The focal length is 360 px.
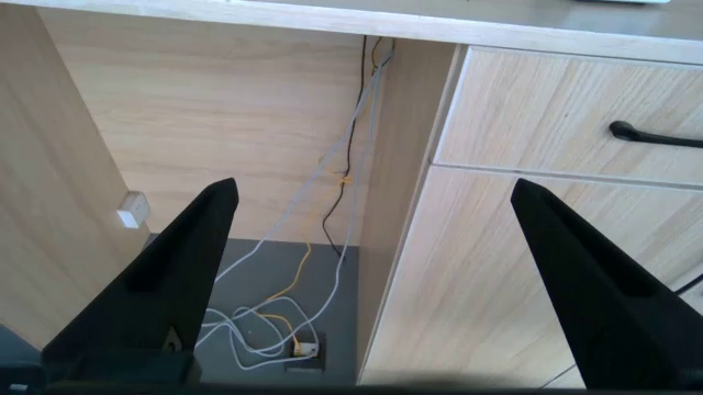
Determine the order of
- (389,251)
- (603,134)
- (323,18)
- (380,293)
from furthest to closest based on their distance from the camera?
(380,293) → (389,251) → (603,134) → (323,18)

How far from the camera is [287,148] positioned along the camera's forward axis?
97.2 cm

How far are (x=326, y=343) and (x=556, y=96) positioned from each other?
91.3cm

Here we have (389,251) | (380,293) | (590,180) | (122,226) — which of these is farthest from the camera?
(122,226)

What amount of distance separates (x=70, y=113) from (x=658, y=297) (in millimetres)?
1084

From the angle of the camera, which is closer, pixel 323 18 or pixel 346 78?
pixel 323 18

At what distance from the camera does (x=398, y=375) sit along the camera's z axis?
0.82 metres

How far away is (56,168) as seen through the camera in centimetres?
82.4

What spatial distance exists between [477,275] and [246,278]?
2.689ft

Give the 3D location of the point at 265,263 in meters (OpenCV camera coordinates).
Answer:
(-0.278, 0.182, 1.184)

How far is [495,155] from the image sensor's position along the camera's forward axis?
0.36 metres

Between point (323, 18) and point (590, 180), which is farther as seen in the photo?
point (590, 180)

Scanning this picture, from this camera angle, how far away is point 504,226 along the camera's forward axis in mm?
437

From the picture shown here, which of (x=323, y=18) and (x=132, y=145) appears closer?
(x=323, y=18)

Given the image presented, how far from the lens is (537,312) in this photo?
1.930 ft

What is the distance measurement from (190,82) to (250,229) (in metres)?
0.52

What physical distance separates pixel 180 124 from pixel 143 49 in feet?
0.62

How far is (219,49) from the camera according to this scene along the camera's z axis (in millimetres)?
789

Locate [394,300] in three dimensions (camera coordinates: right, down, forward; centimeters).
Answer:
(6.7, 14.5, 57.8)

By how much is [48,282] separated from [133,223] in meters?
0.28

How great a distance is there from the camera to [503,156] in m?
0.36

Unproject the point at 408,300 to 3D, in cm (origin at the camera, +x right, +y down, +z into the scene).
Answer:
(8.7, 14.4, 57.4)

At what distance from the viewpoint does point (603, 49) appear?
0.927 ft
